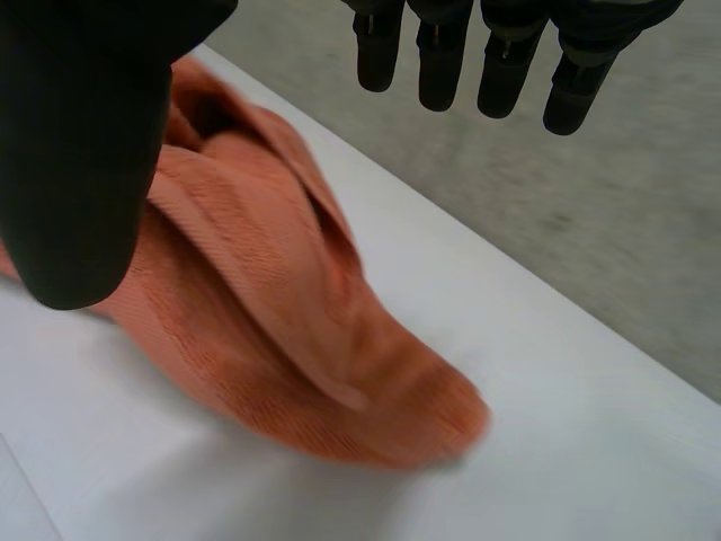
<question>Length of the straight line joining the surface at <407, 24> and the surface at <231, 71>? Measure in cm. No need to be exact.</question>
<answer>33 centimeters</answer>
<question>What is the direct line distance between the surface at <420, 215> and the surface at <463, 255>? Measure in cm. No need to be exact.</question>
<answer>8 centimeters</answer>
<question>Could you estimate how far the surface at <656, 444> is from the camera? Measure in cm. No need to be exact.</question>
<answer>36 centimeters</answer>
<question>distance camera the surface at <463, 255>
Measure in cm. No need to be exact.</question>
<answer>52 centimeters</answer>
